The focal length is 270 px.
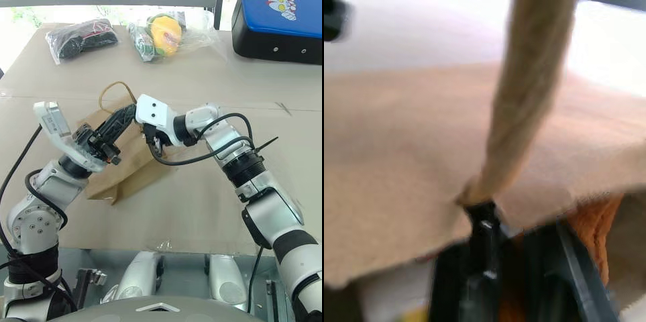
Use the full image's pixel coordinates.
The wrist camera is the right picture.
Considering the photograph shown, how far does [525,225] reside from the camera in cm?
6.5

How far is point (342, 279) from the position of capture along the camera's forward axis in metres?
0.068

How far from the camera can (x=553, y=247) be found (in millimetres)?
64

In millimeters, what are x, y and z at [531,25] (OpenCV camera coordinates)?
(8, -25, 48)

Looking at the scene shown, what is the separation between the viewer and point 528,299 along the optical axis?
0.215 feet

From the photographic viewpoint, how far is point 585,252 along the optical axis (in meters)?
0.063

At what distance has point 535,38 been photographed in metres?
0.049

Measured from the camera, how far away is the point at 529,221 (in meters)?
0.065

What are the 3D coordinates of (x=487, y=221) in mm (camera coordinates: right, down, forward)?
(1, 15, 65)

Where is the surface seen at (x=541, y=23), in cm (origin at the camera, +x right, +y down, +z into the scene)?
(1.0, -2.5, 4.8)

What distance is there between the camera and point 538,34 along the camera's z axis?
48mm

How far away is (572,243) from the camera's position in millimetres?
64
